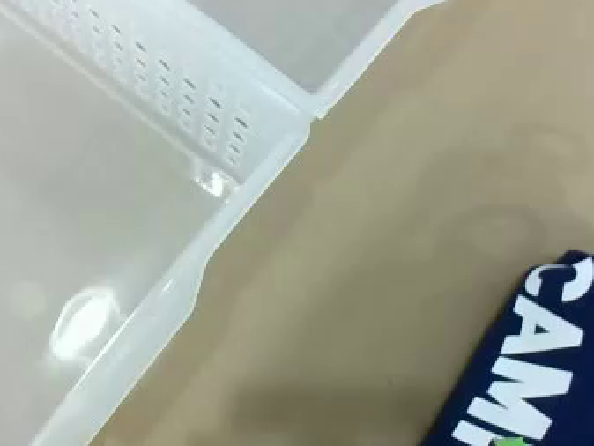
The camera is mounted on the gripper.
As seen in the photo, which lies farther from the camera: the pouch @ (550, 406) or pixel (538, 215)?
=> Pixel (538, 215), I'd say.
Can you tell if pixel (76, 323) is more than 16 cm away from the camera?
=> yep
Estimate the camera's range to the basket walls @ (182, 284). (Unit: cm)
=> It's roughly 18 cm from the lens.
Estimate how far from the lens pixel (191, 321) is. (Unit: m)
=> That's 0.25 m.
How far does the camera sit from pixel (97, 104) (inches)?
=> It's 11 in away.
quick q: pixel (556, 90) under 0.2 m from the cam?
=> nope
